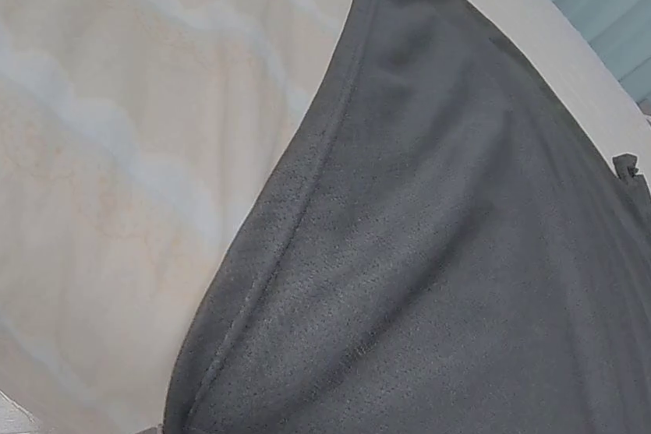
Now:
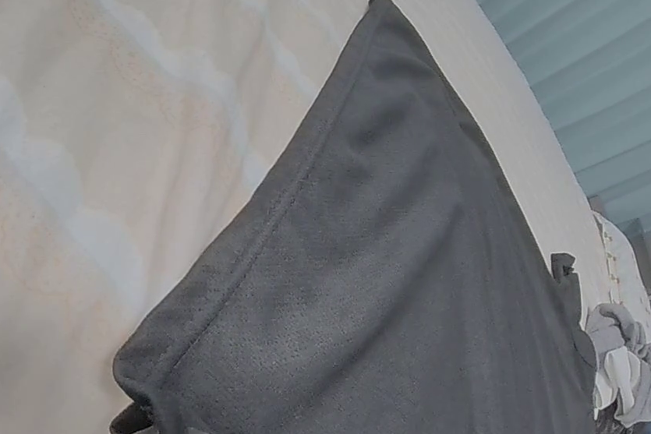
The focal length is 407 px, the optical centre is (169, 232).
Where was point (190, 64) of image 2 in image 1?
[213, 16]
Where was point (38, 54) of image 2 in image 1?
[71, 29]
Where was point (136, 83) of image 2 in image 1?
[167, 40]
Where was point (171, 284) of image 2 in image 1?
[243, 209]
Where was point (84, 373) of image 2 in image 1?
[175, 311]
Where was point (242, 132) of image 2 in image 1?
[277, 67]
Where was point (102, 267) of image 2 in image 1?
[174, 204]
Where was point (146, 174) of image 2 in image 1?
[197, 116]
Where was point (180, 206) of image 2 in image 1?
[236, 139]
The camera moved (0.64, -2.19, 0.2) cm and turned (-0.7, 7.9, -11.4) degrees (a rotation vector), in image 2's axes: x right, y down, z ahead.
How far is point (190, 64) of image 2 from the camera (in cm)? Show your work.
In image 1: (213, 16)
Lens distortion: too large to triangulate
Depth by eye ≈ 16.3 cm
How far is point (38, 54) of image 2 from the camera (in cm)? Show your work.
In image 1: (71, 29)
Lens distortion: too large to triangulate
Depth by eye ≈ 12.9 cm
